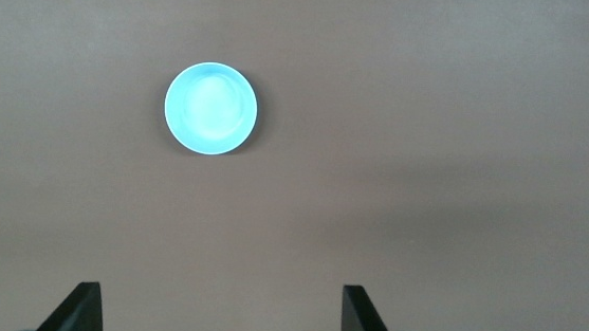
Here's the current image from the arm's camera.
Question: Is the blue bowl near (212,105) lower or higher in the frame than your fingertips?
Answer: higher

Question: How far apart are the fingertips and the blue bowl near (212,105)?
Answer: roughly 42 centimetres

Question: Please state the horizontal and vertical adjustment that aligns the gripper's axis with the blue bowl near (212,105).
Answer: left 4 centimetres; up 7 centimetres

